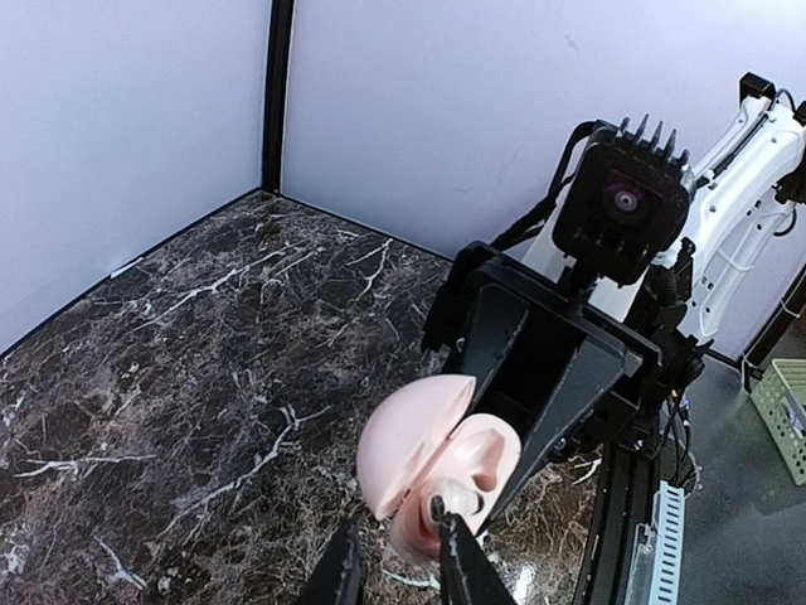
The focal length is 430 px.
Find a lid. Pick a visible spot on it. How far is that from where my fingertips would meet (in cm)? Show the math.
Where the fingertips would meet: pixel (402, 533), depth ≈ 9.2 cm
Lid: pixel (409, 427), depth ≈ 10.2 cm
Ahead = object depth − fingertip depth = 10.2 − 9.2 = 1.0 cm
Right of the fingertips ≈ 0.2 cm
Down from the fingertips ≈ -2.4 cm
Total distance = √(ahead² + right² + down²) = √(1.0² + 0.2² + (-2.4)²) = 2.6 cm
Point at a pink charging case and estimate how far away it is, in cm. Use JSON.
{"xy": [418, 456], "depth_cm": 10.0}
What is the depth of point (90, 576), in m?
0.26
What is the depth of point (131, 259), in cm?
61.3
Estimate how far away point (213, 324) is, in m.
0.52
